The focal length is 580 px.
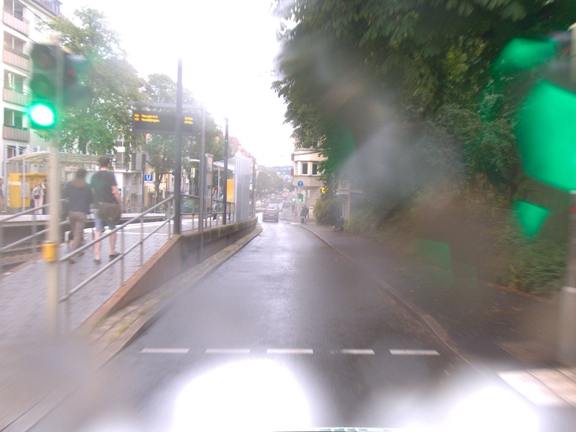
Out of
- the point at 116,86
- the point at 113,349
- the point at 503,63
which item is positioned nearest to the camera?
the point at 113,349

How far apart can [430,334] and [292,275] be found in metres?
6.91

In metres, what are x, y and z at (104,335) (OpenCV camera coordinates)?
(-2.12, 1.32, 6.88)

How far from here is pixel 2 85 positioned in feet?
149

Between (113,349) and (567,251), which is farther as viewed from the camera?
(567,251)

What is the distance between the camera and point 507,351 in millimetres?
6308

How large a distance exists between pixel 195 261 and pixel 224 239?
6696 millimetres

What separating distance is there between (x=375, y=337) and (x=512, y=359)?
176 cm

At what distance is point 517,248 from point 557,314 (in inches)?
173

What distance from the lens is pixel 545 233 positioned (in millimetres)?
11710

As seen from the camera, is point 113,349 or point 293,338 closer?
point 113,349

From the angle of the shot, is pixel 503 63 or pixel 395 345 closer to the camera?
pixel 395 345

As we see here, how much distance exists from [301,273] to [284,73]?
15.1 ft

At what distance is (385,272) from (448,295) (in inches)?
150

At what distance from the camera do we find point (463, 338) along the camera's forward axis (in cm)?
708

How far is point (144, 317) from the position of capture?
25.8 feet

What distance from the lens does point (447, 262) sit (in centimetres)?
1481

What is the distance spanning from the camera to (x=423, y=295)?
9865 millimetres

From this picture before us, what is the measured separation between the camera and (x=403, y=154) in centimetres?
1975

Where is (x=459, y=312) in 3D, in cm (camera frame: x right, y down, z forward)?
(247, 133, 828)

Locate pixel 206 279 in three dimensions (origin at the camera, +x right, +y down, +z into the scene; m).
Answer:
(-1.79, 1.32, 12.92)

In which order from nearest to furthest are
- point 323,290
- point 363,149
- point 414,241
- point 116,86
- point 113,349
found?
point 113,349
point 323,290
point 414,241
point 363,149
point 116,86

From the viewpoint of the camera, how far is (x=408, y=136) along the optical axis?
2111 centimetres
